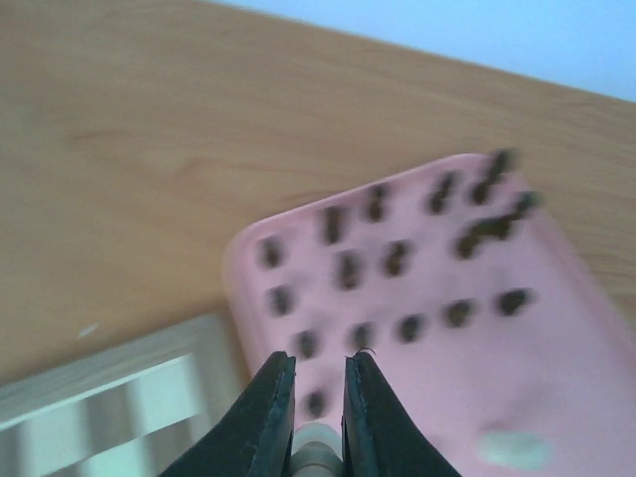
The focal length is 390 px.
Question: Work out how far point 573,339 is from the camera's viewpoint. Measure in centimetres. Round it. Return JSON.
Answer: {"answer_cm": 25}

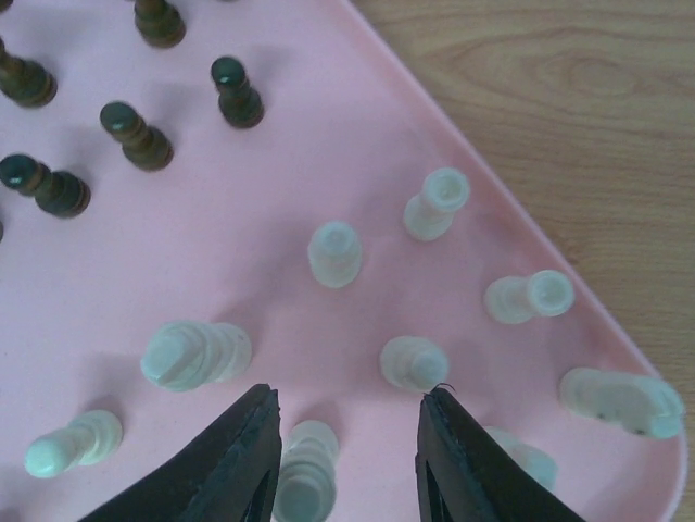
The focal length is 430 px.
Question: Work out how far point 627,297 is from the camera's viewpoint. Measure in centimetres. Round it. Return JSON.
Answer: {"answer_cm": 15}

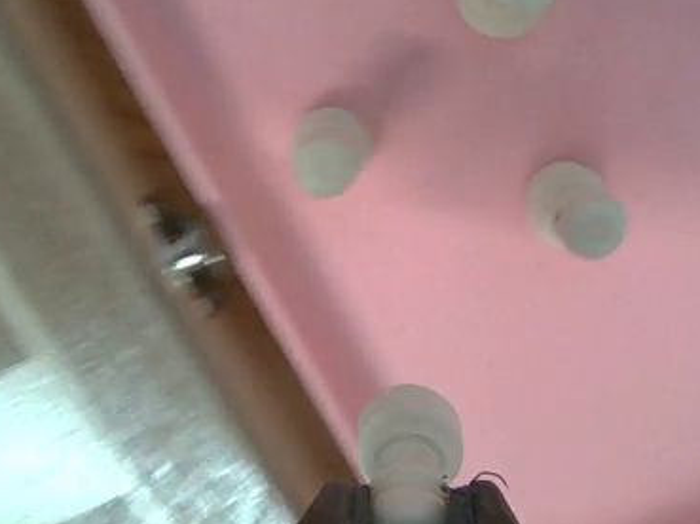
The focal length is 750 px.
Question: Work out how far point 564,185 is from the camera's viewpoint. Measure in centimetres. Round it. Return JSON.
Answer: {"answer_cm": 14}

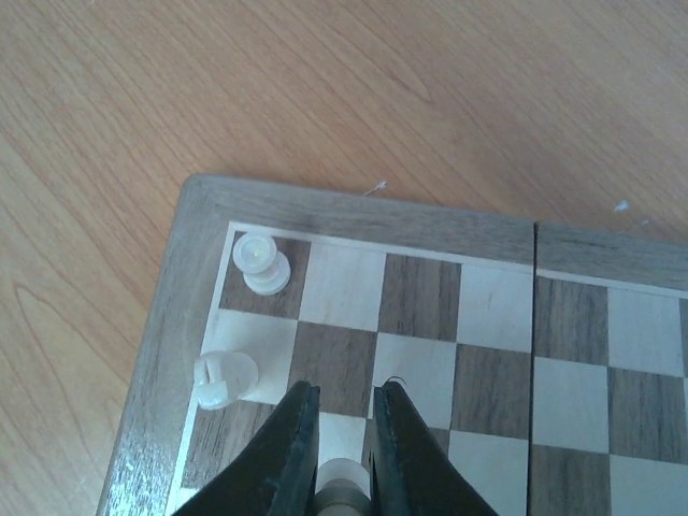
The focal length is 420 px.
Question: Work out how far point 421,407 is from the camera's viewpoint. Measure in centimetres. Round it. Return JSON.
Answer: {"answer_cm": 15}

